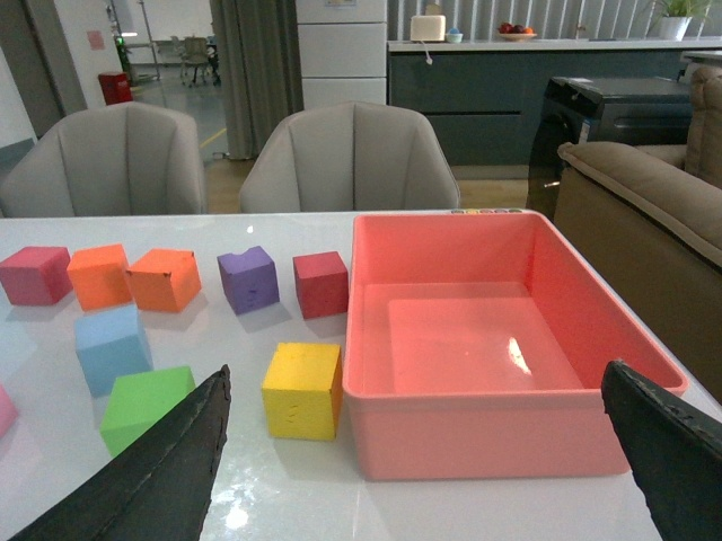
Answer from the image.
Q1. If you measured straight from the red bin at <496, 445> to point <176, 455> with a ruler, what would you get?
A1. Around 0.312 meters

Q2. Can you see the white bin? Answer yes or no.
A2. No

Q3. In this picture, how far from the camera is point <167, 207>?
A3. Around 1.069 meters

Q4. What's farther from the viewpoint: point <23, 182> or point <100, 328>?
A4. Point <23, 182>

